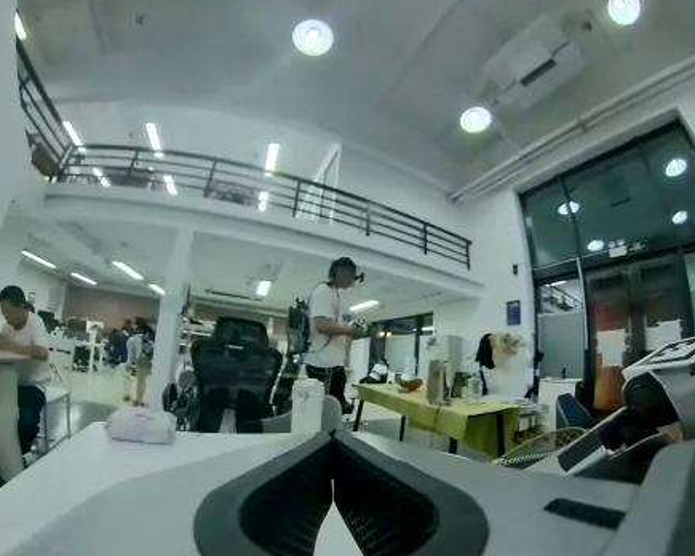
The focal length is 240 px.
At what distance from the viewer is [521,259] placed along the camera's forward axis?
4303 millimetres

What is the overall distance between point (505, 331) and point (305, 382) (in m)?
4.900

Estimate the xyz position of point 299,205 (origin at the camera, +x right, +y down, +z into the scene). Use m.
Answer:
(-0.804, -1.263, 4.086)

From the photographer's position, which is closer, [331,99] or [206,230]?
[206,230]

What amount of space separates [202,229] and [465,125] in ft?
15.268

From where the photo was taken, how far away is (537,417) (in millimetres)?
2774

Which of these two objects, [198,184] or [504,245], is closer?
[198,184]

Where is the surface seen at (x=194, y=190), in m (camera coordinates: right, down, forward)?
(-2.262, -1.383, 3.199)

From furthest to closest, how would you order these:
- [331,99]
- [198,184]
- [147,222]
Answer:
[331,99], [198,184], [147,222]

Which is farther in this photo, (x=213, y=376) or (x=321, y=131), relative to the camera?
(x=321, y=131)

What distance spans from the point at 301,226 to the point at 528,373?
4.377 metres

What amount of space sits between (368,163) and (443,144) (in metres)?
1.970

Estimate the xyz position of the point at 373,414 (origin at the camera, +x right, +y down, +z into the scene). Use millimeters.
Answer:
(498, 2428, 3906)

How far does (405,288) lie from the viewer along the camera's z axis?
482.5cm

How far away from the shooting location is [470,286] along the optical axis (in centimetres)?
483.3

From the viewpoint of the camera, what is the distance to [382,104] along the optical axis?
442.8 cm

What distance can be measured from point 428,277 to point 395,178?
225.0cm

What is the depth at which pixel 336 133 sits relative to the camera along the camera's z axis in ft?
14.567

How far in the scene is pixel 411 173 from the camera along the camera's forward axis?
17.115 ft

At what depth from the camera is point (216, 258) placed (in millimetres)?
3724

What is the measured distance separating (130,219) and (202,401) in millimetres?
2833

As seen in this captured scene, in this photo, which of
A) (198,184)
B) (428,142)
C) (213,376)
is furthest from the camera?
(428,142)

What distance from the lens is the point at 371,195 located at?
4628mm
